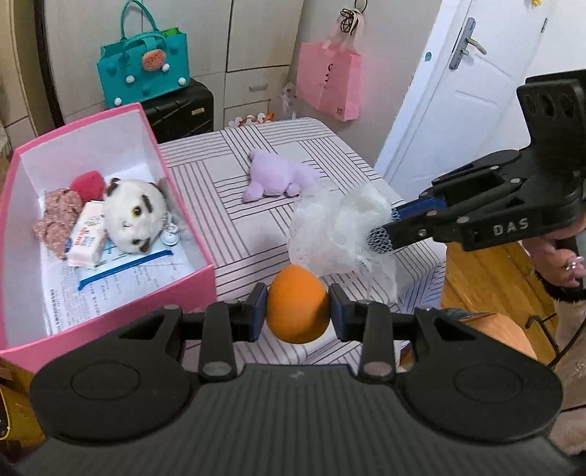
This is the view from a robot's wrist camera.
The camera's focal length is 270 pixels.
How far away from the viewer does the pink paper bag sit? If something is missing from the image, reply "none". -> The estimated depth of the pink paper bag from the camera is 953 millimeters.
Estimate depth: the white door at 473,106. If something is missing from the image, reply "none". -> The white door at 473,106 sits 970 millimeters from the camera.
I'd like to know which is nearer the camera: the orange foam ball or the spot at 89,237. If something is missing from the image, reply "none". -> Of the orange foam ball and the spot at 89,237, the shallower in depth is the orange foam ball.
